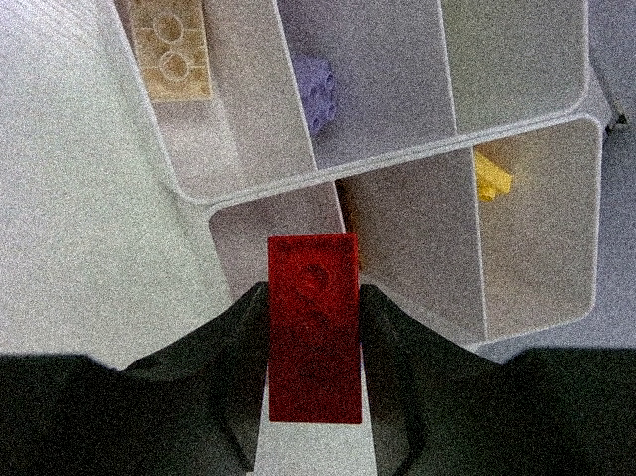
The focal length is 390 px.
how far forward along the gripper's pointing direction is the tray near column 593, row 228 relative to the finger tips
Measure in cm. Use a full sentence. Only counting the approach direction, the tray near column 593, row 228 is forward of the fingertip plane by 2.9 cm.
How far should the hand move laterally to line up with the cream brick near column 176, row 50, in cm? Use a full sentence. The side-to-side move that centers the gripper on the cream brick near column 176, row 50 is 6.4 cm left.
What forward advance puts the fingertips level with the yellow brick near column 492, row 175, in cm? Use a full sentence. The along-axis distance from the fingertips to the yellow brick near column 492, row 175 works out to 5.9 cm.
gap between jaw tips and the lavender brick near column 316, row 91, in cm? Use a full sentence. From the fingertips, the distance to the lavender brick near column 316, row 91 comes to 9.7 cm.
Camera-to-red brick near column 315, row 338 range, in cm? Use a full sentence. By my estimate, the red brick near column 315, row 338 is 13.1 cm from the camera.
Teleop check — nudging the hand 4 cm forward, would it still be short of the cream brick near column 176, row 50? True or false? True.
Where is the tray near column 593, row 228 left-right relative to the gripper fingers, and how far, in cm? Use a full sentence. The left-right offset of the tray near column 593, row 228 with respect to the end effector is 11.8 cm right.
